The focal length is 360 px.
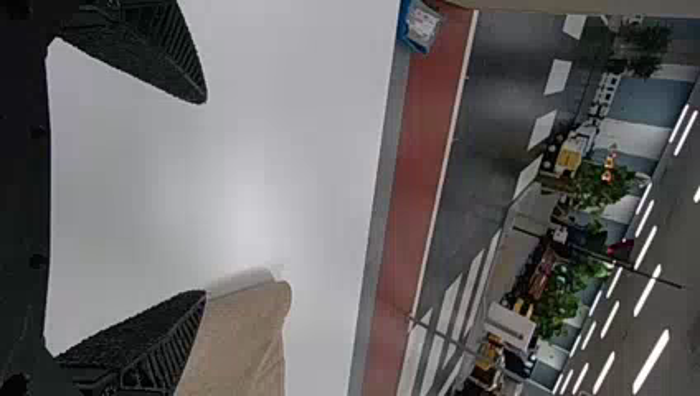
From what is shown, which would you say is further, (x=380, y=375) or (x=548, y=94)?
(x=548, y=94)

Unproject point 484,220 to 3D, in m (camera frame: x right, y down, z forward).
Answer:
(1.905, 0.339, 5.066)

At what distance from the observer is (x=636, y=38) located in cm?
1074.7

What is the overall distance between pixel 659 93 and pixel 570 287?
22.922 ft

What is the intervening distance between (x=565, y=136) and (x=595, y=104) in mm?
4842

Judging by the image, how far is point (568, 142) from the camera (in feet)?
25.067

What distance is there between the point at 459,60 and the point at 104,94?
2.764 m

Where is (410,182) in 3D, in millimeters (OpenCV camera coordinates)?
(440, -104, 2629)

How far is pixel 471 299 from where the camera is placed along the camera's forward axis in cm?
602.4

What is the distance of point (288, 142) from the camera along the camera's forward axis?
0.414 m

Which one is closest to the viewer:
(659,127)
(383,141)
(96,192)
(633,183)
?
(96,192)

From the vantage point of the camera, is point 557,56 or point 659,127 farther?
point 659,127

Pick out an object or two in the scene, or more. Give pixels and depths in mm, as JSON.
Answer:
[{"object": "towel", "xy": [243, 342], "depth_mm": 415}]

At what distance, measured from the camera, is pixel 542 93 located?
5.584 metres

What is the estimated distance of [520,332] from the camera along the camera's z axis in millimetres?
6914

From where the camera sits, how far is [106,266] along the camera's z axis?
303mm

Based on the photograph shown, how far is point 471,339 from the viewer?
7086mm

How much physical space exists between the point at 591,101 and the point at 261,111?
14070 millimetres
